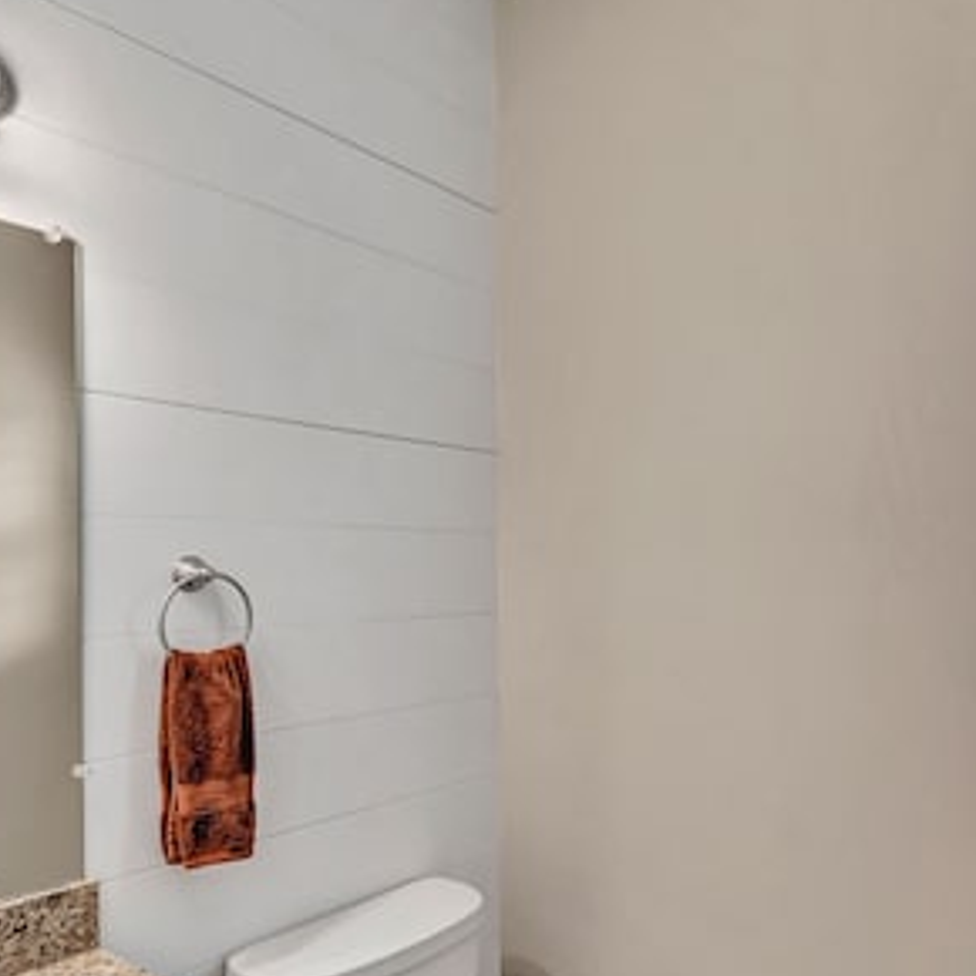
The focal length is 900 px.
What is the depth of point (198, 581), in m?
1.342
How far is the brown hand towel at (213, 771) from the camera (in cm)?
130.5
